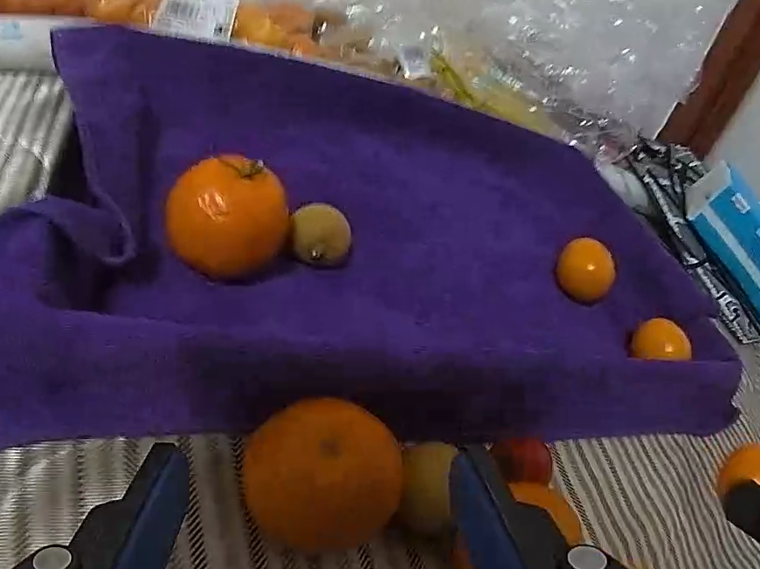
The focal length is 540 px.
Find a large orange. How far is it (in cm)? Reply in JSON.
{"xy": [321, 469], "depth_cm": 12.5}
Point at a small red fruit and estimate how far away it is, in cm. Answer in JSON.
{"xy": [526, 461], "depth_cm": 16.1}
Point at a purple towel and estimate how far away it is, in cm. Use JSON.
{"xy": [65, 327], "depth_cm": 11.8}
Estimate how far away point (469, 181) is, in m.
0.313
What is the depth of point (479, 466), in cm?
10.3
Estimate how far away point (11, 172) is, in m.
0.200
